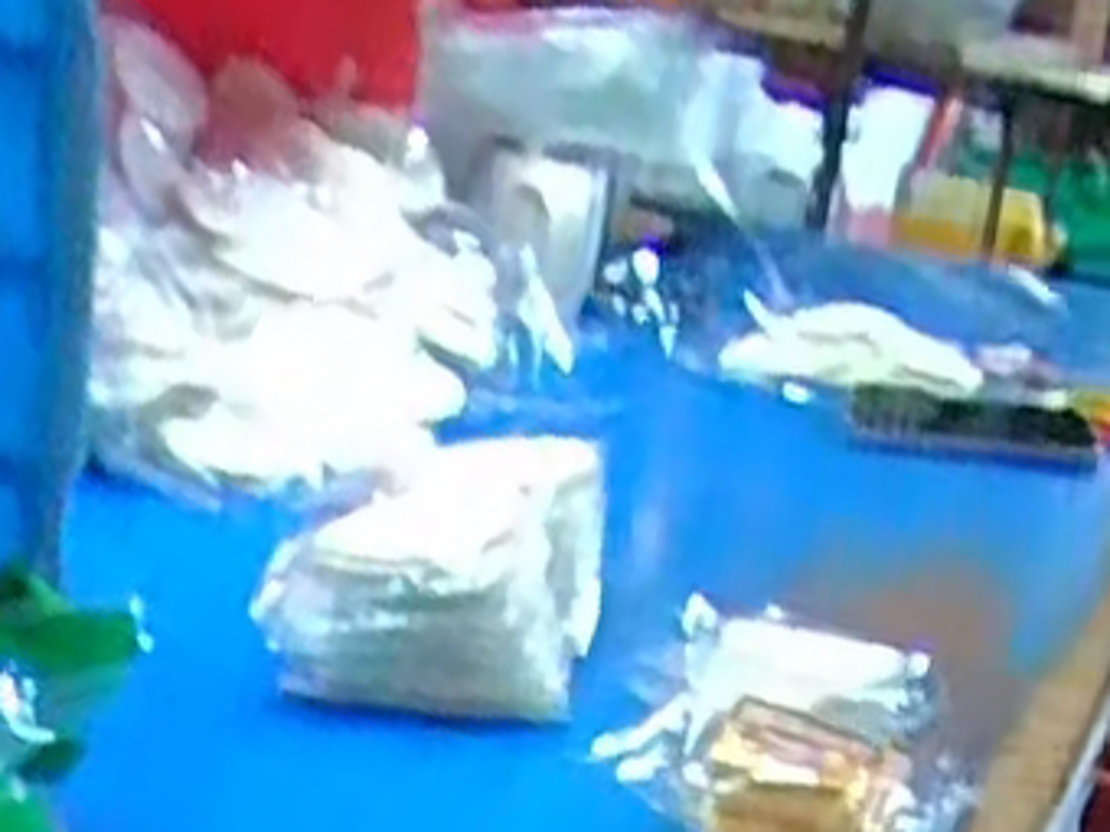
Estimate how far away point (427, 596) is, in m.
0.914
